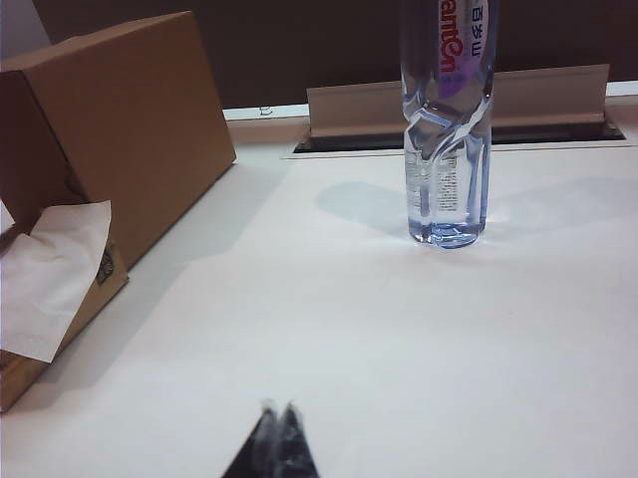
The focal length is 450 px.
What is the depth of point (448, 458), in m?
0.219
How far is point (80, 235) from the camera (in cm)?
33.1
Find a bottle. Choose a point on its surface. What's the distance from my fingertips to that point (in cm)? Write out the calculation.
Where the fingertips would meet: at (282, 414), depth: about 9.6 cm
Bottle: at (445, 150), depth: about 32.1 cm
Forward = object depth - fingertip depth = 32.1 - 9.6 = 22.5 cm
Right of the fingertips: about 9.4 cm
Down from the fingertips: about -9.9 cm
Straight-line distance = sqrt(forward^2 + right^2 + down^2) = sqrt(22.5^2 + 9.4^2 + (-9.9)^2) = 26.3 cm
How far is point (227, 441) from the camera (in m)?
0.244
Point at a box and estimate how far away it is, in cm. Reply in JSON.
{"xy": [130, 119], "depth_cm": 38.7}
